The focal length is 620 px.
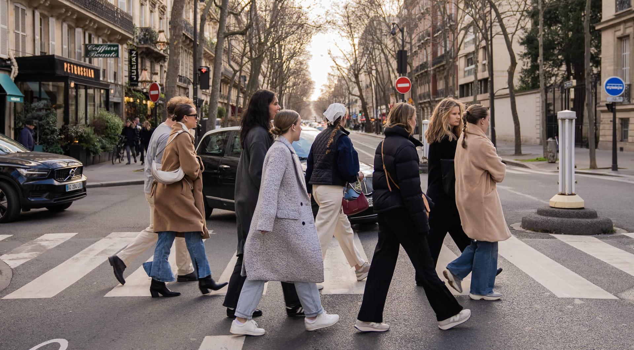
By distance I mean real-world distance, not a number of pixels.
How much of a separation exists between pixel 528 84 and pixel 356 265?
39.4 meters

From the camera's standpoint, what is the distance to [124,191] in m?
16.1

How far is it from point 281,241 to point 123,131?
22459 millimetres

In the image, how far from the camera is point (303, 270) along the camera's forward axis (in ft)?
14.7

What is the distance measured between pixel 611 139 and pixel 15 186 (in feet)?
89.7

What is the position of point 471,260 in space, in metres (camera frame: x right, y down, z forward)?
(1.42, 0.79, 5.73)

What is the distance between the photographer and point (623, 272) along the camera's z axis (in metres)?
6.41

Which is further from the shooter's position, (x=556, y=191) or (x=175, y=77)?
(x=175, y=77)

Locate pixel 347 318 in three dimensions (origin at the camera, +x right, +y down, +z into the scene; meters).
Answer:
(0.24, 1.17, 5.04)

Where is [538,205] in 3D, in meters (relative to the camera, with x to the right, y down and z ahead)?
(4.15, 0.57, 11.62)

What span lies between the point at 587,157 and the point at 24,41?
74.2 ft

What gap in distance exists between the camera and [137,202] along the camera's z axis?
13.5 meters

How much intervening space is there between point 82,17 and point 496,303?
27776 millimetres

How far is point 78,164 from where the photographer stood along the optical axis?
11625 millimetres

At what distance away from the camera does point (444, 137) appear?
228 inches

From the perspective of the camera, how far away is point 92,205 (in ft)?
42.2

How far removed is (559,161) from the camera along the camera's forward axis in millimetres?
8406

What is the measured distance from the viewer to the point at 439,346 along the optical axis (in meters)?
4.36

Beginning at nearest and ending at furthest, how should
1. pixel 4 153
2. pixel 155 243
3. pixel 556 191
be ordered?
pixel 155 243
pixel 4 153
pixel 556 191

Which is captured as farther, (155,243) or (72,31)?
(72,31)

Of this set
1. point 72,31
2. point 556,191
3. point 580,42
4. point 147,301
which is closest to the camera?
point 147,301

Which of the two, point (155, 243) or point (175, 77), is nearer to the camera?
point (155, 243)

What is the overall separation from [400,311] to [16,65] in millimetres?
21231
